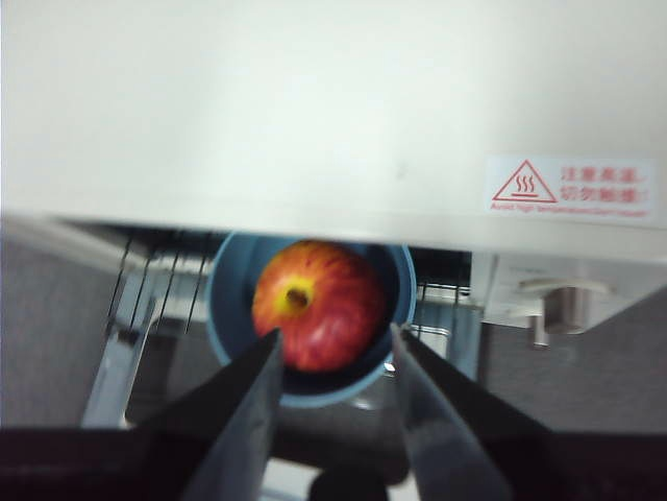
Query: To get my fingers lined up with the apple at pixel column 314, row 303, which way and how far do I move sideways? Report lengths in millimetres. Format: JSON Count left as positive.
Result: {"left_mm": 14}
Query: Operator question: is the bowl at pixel column 231, row 303 on the right of the gripper? Format: JSON
Result: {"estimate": false}
Query: What forward advance puts the fingertips level with the apple at pixel column 314, row 303? Report lengths in millimetres. Format: JSON
Result: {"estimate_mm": 98}
